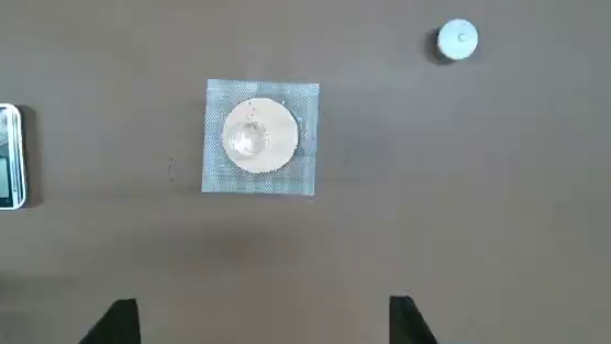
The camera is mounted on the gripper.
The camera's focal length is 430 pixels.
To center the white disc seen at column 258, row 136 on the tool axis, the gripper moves 2.8 cm left and 3.4 cm up.
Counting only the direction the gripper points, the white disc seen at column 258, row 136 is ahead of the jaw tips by 31.6 cm.
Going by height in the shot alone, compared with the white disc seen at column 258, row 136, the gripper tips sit lower.
